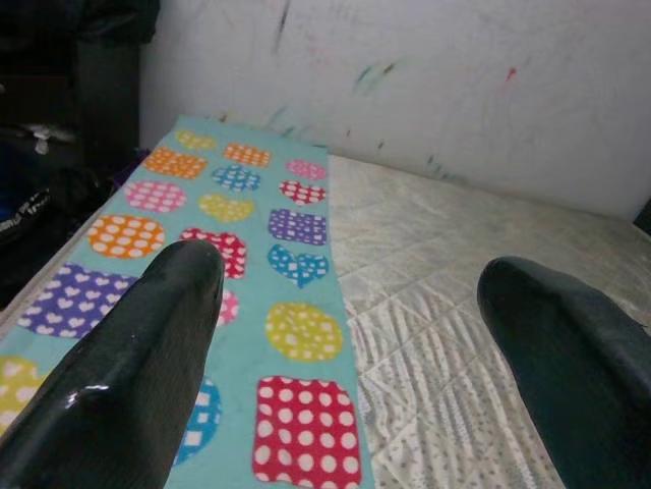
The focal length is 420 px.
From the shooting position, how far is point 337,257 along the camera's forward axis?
2.914ft

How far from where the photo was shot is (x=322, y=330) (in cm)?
68.6

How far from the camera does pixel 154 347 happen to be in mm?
63

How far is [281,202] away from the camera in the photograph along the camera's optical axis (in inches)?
39.99

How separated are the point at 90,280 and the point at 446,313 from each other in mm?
627

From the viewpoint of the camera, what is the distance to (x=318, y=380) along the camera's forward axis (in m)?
0.594

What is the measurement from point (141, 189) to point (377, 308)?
0.559m

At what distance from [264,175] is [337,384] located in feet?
2.203

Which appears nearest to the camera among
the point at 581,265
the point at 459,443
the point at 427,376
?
the point at 459,443

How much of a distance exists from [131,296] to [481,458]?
1.996ft

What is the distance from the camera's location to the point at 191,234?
0.807 metres

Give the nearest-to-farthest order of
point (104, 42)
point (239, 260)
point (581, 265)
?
point (239, 260)
point (104, 42)
point (581, 265)

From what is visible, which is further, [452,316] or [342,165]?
[342,165]

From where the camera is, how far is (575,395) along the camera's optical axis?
0.226 ft

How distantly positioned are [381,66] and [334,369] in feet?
3.390

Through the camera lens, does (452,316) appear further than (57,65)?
No

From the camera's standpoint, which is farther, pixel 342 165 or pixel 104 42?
pixel 342 165

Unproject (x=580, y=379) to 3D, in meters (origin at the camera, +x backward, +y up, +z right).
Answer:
(-0.068, -0.022, 0.041)

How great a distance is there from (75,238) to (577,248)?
133.7 centimetres

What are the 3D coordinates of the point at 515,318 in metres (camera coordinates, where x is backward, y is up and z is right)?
(-0.090, -0.016, 0.040)

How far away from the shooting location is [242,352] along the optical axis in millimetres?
600

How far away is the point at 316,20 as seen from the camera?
4.061 feet

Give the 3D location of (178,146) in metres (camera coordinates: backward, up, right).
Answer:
(-1.113, 0.268, -0.411)
